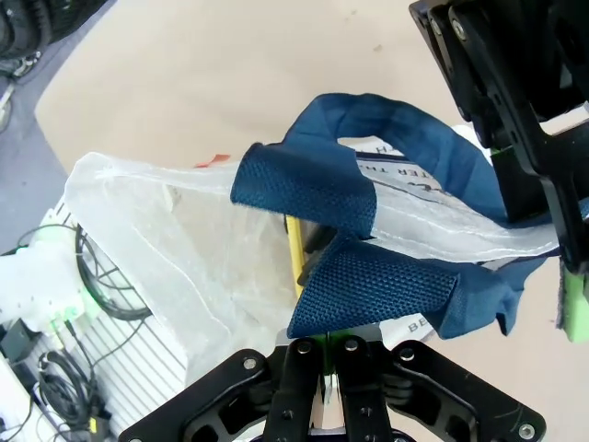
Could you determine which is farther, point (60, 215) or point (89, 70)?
point (60, 215)

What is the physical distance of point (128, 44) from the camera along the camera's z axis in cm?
44.5

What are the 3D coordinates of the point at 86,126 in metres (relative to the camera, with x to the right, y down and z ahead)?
(-0.348, -0.165, 0.452)

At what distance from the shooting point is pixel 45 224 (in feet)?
3.315

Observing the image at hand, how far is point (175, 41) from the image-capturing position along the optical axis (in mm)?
428

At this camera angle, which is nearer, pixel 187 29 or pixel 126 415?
pixel 187 29

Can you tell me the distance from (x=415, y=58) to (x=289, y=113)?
0.601 feet

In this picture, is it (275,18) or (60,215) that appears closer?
(275,18)

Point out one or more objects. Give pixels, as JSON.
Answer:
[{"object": "navy strap", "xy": [374, 285]}]

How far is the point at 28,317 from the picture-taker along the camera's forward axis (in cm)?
63.5

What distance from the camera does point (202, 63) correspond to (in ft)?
1.363

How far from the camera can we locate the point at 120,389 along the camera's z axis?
811mm

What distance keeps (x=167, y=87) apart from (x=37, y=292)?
659mm

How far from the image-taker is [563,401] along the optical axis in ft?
1.032

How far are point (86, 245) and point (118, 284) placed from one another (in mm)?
187

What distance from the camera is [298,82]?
1.285 feet

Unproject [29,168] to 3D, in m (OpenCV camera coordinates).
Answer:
(-1.557, -0.340, 1.468)

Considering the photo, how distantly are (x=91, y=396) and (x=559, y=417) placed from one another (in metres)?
1.150
